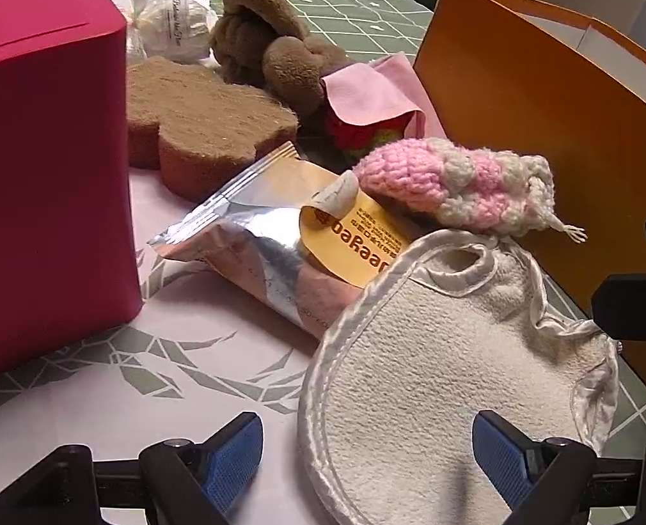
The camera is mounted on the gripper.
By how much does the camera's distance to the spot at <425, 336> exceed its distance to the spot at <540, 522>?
Close to 11.1 cm.
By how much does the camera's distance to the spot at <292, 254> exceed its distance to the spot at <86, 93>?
Close to 6.3 cm.
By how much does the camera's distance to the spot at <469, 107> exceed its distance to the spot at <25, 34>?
Close to 17.3 cm.
